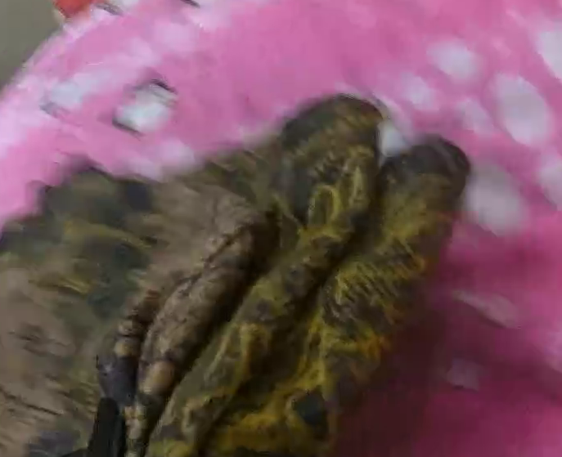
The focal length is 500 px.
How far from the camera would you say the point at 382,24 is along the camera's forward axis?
0.705 ft

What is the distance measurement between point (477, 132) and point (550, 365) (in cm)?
8.5

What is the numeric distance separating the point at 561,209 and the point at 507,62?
6.2 cm

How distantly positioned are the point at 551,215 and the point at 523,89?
49mm

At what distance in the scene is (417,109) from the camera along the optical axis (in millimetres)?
190

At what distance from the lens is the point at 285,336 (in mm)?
104

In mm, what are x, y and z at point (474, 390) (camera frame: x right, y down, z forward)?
(58, 44, 133)

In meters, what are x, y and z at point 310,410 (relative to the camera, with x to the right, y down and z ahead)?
(0.007, 0.035, 0.094)

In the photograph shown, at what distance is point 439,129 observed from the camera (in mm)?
182

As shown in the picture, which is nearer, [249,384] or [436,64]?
[249,384]

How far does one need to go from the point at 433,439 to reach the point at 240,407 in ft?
0.222

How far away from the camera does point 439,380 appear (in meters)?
0.139

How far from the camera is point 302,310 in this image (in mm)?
107

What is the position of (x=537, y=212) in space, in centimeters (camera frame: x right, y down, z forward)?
(8.5, -0.7, 14.9)

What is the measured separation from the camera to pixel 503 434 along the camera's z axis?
4.76 inches

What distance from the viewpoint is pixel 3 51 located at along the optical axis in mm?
1471

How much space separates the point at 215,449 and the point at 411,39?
181 mm

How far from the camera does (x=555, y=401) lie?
11.8 cm

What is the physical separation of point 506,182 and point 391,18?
9.9 cm
